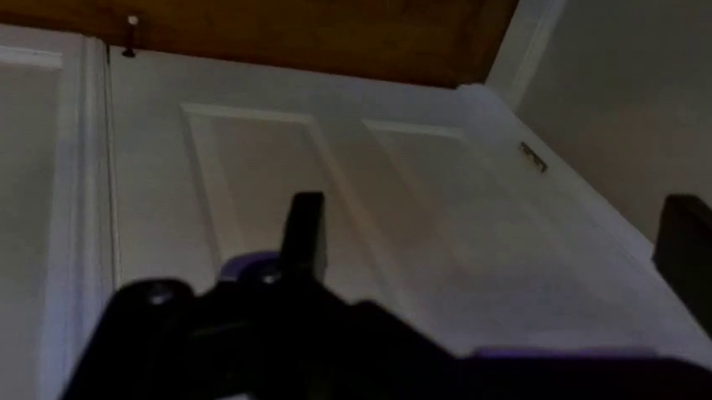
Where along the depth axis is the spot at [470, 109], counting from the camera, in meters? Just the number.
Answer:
1.490
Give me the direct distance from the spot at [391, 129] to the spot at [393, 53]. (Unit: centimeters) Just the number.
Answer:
28.6
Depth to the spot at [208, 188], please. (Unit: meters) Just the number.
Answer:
0.916
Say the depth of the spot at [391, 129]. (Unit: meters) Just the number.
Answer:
1.264
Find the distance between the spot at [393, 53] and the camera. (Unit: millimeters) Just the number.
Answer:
1462
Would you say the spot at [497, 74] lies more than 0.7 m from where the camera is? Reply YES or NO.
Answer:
YES
